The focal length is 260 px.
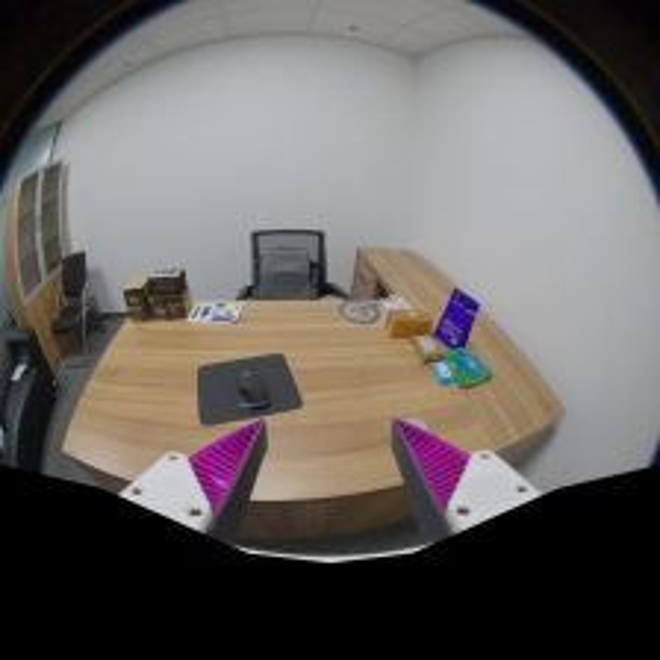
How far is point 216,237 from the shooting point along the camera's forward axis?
70.50 inches

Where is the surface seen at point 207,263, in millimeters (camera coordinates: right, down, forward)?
(-1002, -533, 1894)

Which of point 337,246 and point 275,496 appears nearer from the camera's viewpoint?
point 275,496

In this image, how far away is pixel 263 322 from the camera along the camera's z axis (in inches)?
34.35

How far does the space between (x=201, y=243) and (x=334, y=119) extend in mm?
1401

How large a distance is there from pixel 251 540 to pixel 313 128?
2465 millimetres

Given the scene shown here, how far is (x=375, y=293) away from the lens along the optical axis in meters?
1.440

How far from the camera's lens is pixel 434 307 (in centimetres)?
109.5

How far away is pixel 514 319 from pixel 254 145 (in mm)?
1936

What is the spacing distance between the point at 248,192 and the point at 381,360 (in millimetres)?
1600

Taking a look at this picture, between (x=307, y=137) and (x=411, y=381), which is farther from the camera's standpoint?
(x=307, y=137)

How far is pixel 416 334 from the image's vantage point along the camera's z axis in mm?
875

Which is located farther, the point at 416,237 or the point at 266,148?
the point at 416,237

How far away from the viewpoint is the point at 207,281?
198.1cm

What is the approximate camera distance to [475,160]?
101.7 centimetres

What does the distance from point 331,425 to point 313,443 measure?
0.063 m

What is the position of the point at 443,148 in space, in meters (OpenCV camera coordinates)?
(0.750, -1.196, 1.267)

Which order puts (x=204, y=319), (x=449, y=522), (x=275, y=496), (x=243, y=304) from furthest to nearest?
(x=243, y=304) > (x=204, y=319) > (x=275, y=496) > (x=449, y=522)

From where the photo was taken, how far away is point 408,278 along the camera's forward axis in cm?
135.1

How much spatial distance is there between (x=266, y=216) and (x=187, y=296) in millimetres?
1198

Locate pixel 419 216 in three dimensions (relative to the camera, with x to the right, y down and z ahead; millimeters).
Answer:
(672, -845, 1728)

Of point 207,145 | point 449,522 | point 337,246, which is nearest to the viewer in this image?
point 449,522

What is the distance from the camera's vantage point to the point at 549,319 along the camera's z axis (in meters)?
0.748
